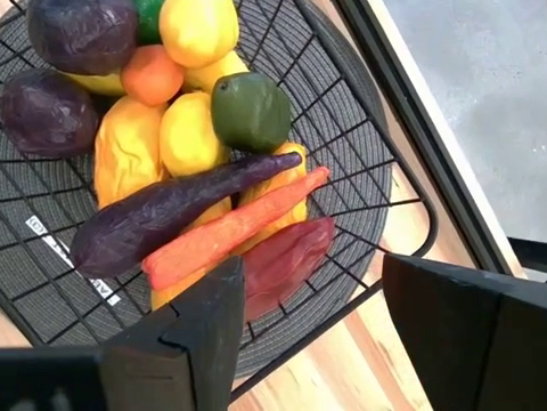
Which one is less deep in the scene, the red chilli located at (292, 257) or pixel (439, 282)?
Pixel (439, 282).
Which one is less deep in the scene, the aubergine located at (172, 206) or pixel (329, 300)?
The aubergine located at (172, 206).
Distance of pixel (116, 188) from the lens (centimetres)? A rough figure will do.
26cm.
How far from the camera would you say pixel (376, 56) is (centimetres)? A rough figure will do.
34cm.
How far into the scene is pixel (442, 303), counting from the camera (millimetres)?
71mm.
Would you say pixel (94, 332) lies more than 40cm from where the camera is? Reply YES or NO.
NO.
